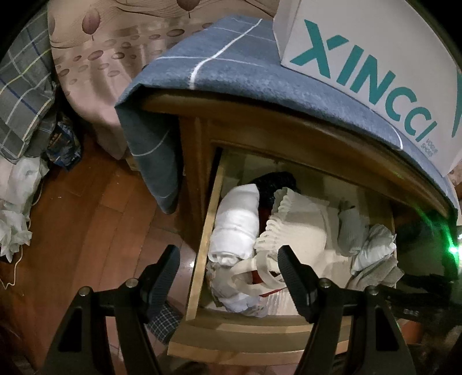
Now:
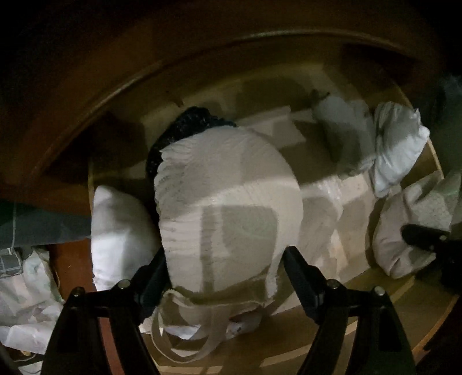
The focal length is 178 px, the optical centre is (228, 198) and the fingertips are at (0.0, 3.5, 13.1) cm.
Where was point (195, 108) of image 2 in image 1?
[292, 176]
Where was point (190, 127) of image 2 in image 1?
[287, 184]
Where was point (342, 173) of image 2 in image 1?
[338, 252]
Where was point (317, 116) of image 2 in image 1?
[342, 215]
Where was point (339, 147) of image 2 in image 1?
[345, 237]
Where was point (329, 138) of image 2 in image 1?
[342, 230]
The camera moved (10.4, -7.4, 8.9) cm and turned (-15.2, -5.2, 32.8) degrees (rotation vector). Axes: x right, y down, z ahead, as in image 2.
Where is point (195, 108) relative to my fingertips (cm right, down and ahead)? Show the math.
Match in image 1: (292, 176)
Lens distortion: too large to triangulate
Depth by eye ≈ 15.6 cm
Right of the camera ≈ -3.2 cm
Down from the camera ≈ -8.8 cm
Offset = (right, down, depth) − fingertips = (-3.2, -8.8, 15.6) − (0.0, 3.5, 13.1) = (-3.2, -12.3, 2.5) cm
Would the fingertips close on that exact spot? no
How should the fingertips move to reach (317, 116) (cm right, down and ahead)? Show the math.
Match in image 1: (342, 215)
Lens distortion: too large to triangulate
Depth by eye ≈ 15.2 cm
Right of the camera ≈ 9.1 cm
Down from the camera ≈ -8.5 cm
Offset = (right, down, depth) − fingertips = (9.1, -8.5, 15.2) − (0.0, 3.5, 13.1) = (9.1, -12.0, 2.1) cm
Would the fingertips close on that exact spot? no
